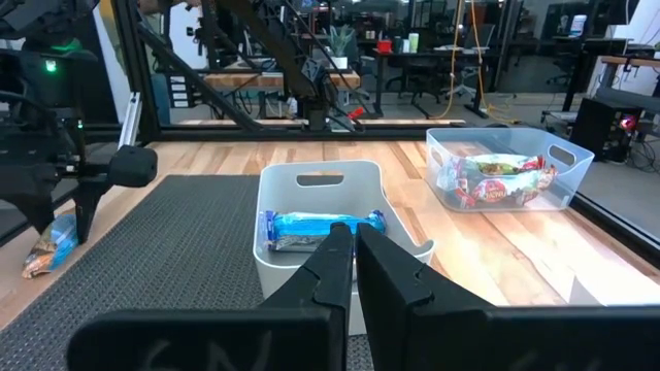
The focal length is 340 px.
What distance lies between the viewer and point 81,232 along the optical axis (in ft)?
1.248

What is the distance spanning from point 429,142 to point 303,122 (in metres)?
0.346

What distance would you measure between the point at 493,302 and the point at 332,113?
56.7cm

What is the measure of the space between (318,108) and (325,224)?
424 millimetres

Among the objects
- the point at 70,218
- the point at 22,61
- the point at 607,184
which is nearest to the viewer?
the point at 22,61

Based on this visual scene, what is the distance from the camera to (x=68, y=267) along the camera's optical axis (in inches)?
13.78

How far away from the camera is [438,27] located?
340.4cm

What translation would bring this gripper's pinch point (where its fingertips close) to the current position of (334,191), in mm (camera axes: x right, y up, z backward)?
(-2, 11, -315)

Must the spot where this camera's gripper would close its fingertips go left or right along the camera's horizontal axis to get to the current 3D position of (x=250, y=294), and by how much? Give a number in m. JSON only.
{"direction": "left", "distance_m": 0.084}

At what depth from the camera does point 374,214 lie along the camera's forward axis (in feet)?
1.275

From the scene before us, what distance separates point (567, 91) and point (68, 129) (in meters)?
4.463

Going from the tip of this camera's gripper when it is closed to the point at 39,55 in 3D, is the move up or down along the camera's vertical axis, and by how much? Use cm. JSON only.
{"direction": "up", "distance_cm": 14.0}

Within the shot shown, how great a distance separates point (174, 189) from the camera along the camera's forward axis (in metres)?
0.524

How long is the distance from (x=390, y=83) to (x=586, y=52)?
1.990 meters

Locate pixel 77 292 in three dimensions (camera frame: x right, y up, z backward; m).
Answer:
(-0.238, -0.102, -0.317)

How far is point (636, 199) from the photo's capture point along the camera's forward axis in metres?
2.249

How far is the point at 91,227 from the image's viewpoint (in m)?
0.422

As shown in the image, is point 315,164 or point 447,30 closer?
point 315,164

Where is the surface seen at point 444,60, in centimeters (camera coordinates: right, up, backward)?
(120.8, 129.1, -346.6)

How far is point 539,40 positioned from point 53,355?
4466 millimetres

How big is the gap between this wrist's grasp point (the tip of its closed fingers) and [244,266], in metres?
0.272

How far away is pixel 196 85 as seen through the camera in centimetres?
77.8

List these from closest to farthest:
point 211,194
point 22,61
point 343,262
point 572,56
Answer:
point 343,262, point 22,61, point 211,194, point 572,56

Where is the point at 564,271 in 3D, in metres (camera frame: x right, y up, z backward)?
(0.249, -0.091, -0.350)

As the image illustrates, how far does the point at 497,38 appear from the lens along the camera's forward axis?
3.547 meters

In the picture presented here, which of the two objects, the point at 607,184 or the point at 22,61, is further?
the point at 607,184

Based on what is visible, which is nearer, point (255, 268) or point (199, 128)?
point (255, 268)
